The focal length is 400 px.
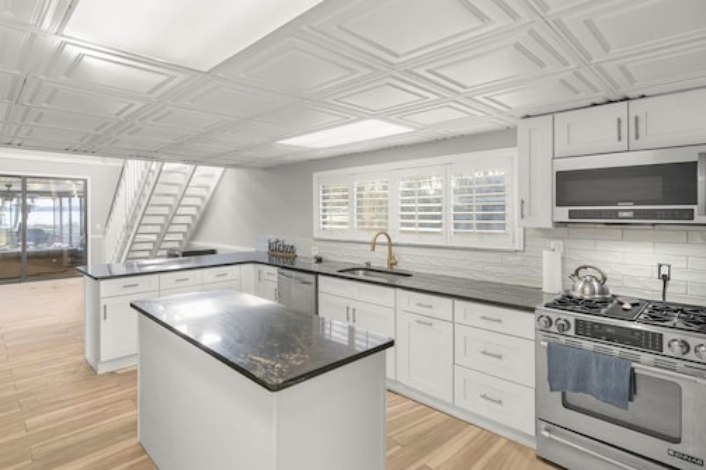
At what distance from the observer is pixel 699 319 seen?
243 cm

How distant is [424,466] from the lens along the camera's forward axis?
2.55m

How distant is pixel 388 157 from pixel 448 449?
2749 millimetres

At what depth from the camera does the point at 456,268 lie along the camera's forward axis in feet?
12.6

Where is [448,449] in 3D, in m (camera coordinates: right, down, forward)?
(0.61, 1.41, 2.75)

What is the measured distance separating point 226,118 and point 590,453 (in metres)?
3.20

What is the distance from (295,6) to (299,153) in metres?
3.17

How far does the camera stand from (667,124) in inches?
99.4

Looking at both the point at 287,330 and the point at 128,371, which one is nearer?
the point at 287,330

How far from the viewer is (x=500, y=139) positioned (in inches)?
137

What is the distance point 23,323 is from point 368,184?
16.5ft

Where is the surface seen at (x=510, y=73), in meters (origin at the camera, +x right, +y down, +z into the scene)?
(0.81, -0.85, 2.11)

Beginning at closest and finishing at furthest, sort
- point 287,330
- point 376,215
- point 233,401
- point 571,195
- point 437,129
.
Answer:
1. point 233,401
2. point 287,330
3. point 571,195
4. point 437,129
5. point 376,215

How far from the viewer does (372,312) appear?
11.8ft

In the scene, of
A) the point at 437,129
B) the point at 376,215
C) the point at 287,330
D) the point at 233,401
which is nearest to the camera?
the point at 233,401

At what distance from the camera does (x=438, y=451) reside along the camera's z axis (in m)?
2.72

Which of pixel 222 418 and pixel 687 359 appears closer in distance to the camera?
pixel 222 418

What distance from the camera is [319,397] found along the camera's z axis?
65.7 inches

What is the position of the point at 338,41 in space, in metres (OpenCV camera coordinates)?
(-0.07, -0.83, 1.65)

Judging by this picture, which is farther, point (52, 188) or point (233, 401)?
point (52, 188)

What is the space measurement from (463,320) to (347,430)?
59.3 inches

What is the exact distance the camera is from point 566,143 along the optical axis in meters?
2.89

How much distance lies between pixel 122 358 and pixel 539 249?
13.0 ft
